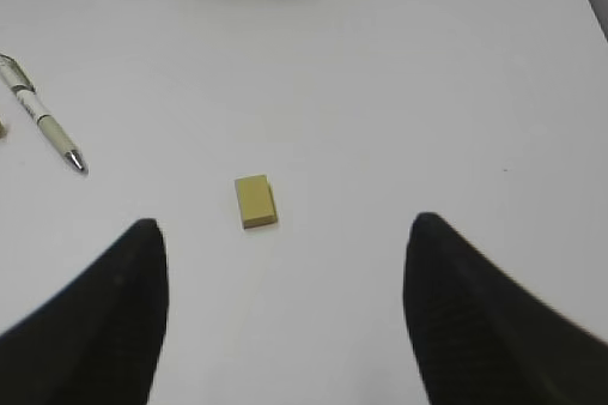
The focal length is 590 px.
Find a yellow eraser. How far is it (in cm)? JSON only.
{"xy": [254, 192], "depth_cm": 37.9}
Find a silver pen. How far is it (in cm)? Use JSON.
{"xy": [12, 74], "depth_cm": 44.0}
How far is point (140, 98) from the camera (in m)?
0.439
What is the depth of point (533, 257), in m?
0.368
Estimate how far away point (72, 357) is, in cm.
7.2
